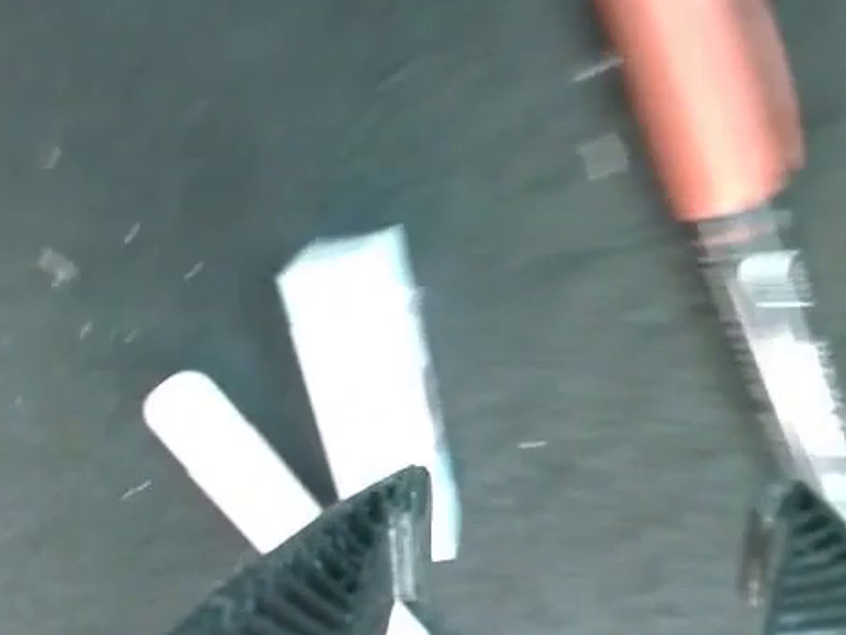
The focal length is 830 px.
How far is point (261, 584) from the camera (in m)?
0.104
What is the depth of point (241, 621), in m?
0.097
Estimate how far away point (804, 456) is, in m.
0.164
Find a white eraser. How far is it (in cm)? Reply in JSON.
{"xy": [349, 290], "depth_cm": 14.6}
